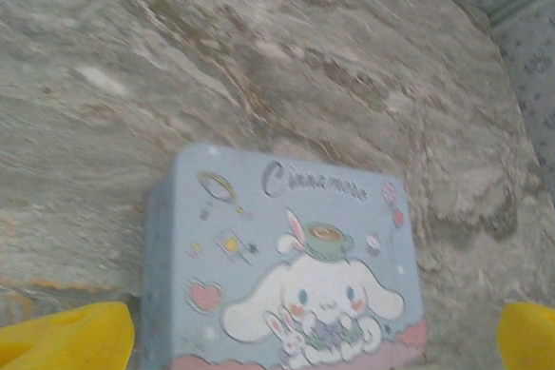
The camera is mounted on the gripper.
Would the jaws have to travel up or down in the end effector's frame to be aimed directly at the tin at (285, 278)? The gripper should go down.
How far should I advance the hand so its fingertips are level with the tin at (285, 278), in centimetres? Roughly 9.4 cm ahead of the tips.
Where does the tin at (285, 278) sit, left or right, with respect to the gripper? Pretty sure it's left.
